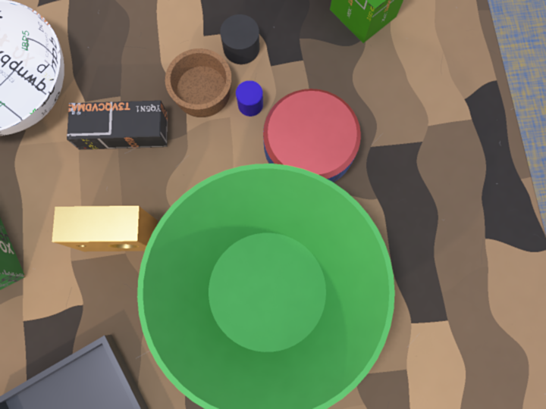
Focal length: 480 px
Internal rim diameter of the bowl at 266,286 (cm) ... 17.2
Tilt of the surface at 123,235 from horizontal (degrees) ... 0
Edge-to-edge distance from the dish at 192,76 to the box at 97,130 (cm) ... 0.9
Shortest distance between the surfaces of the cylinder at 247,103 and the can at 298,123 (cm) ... 1.4
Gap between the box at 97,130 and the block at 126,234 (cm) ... 6.8
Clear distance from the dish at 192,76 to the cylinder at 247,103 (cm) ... 0.6
